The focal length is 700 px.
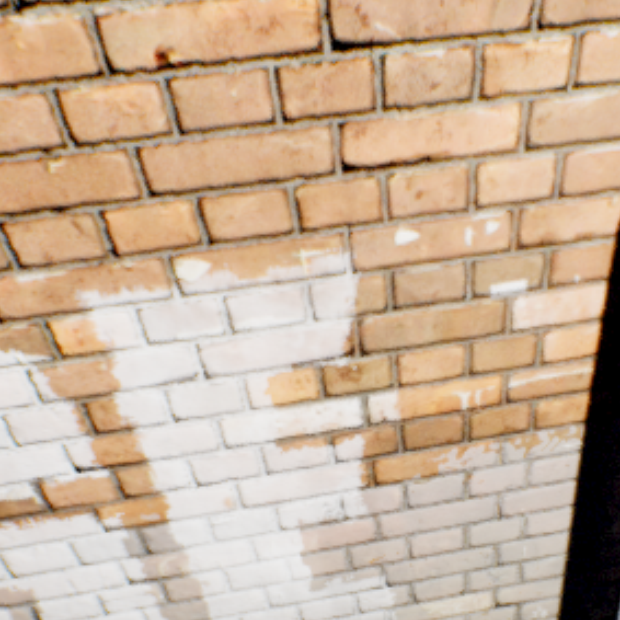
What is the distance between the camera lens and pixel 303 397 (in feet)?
4.83

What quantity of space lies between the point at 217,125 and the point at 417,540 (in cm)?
109

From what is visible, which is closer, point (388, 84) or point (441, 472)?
point (388, 84)

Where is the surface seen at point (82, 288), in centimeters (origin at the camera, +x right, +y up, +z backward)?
(-39, 2, -131)

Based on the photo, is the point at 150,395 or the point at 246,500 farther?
the point at 246,500

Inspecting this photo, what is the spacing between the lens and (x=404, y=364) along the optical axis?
1.45m

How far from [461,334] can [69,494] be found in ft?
2.98

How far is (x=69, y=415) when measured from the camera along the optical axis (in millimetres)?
1444

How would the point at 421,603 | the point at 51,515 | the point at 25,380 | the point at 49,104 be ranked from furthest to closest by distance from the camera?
the point at 421,603
the point at 51,515
the point at 25,380
the point at 49,104

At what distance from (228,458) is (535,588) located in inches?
39.0

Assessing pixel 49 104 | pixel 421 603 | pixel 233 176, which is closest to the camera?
pixel 49 104

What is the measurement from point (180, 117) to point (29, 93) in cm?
20

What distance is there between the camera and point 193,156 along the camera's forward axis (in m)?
1.20

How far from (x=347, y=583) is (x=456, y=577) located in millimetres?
305

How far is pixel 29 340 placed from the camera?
53.4 inches

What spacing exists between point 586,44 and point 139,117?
69cm

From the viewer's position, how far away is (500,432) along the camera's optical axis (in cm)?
157

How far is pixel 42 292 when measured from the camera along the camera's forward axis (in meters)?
1.31

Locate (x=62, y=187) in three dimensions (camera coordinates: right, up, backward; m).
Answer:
(-0.38, 0.17, -1.22)

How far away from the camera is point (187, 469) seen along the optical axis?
5.05 feet

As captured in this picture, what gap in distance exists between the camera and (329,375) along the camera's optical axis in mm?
1452

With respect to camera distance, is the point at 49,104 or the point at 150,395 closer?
the point at 49,104

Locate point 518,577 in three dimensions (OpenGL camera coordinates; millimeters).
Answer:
(584, -747, -1813)
